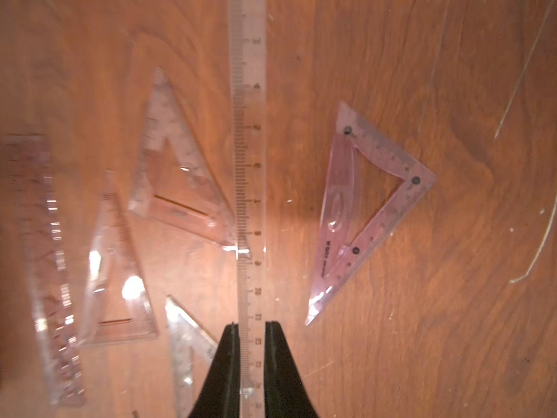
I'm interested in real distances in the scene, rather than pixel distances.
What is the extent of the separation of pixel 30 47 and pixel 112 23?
0.185ft

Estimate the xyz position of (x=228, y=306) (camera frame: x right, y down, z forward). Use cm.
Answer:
(-3.4, 6.1, 15.7)

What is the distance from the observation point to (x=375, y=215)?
0.468ft

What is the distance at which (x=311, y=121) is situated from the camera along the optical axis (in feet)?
0.44

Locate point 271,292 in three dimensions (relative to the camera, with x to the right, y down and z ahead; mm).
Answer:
(-6, 51, 154)

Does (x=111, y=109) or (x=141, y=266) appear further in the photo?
(x=141, y=266)

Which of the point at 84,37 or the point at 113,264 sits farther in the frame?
the point at 113,264

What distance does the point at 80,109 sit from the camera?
133 millimetres

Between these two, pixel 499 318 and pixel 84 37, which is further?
pixel 499 318

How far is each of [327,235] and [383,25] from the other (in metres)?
0.11

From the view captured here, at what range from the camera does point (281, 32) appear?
124 millimetres

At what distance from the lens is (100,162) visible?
5.49 inches

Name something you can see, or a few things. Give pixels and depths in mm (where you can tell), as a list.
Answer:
- desk [472, 343]: 158 mm
- long straight ruler [248, 144]

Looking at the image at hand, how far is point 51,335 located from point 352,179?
0.808ft

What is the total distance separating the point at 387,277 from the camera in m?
0.15

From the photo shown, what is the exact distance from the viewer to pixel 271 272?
151 millimetres

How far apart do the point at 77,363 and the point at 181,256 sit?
12.8 cm

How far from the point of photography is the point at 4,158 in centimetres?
14.0
